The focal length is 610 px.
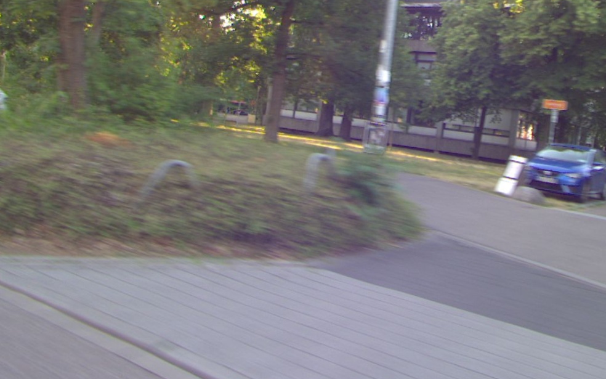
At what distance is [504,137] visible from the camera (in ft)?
143

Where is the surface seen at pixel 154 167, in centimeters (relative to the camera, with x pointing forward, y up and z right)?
(715, 25, -162)

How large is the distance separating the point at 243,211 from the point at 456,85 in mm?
24336

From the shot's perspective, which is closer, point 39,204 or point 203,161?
point 39,204

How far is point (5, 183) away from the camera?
6.59 metres

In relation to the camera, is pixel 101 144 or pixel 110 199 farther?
pixel 101 144

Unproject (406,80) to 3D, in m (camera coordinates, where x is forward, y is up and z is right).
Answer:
(18.04, 3.17, 3.16)

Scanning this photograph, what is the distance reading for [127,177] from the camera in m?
7.05

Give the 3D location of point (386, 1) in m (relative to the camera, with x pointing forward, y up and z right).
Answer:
(19.03, 5.80, 2.68)

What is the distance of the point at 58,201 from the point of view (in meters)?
6.41

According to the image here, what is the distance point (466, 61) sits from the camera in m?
29.2

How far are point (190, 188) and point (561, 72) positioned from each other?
2360cm

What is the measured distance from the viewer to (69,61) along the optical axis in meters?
10.8

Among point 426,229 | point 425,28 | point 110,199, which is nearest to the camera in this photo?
point 110,199

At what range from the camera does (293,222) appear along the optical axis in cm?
644

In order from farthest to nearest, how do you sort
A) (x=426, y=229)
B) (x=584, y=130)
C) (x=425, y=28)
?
(x=425, y=28)
(x=584, y=130)
(x=426, y=229)

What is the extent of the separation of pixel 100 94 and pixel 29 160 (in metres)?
4.70

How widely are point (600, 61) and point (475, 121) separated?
1530 cm

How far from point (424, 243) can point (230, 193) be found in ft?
7.90

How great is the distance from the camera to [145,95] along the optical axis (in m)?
11.7

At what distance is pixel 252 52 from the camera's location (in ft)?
66.0

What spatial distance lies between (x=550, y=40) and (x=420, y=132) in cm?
2412

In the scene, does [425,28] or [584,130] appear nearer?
[584,130]
